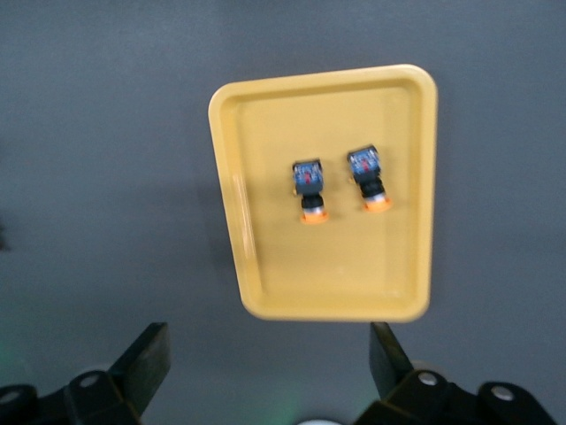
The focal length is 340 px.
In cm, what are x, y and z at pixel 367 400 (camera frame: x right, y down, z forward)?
(14.0, 32.0, 58.3)

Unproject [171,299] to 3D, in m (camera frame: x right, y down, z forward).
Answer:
(-0.193, 0.145, 0.577)

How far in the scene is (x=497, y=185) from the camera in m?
0.422

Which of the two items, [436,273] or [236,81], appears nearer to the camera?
[236,81]

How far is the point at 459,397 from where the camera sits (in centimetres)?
10.1

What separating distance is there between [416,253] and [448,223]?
0.059 metres

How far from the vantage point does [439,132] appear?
1.353ft

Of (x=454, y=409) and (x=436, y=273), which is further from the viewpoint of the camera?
(x=436, y=273)

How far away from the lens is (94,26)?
0.438 m

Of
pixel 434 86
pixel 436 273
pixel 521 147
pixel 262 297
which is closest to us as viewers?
pixel 434 86

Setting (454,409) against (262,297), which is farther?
(262,297)

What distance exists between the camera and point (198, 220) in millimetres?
514

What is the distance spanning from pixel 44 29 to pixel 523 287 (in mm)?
731

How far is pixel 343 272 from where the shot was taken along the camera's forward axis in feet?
1.638

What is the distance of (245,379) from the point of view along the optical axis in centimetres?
61.4

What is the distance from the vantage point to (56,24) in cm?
44.5

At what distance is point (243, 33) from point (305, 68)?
0.086 meters

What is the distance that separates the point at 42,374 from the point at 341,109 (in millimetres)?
796

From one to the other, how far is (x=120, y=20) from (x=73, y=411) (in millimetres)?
476

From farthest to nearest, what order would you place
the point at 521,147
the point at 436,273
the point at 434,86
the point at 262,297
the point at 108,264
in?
the point at 108,264
the point at 262,297
the point at 436,273
the point at 521,147
the point at 434,86

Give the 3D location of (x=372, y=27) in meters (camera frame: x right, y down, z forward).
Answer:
(0.099, -0.211, 0.385)

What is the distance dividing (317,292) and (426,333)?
17.6 centimetres

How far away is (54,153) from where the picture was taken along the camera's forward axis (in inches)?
20.26
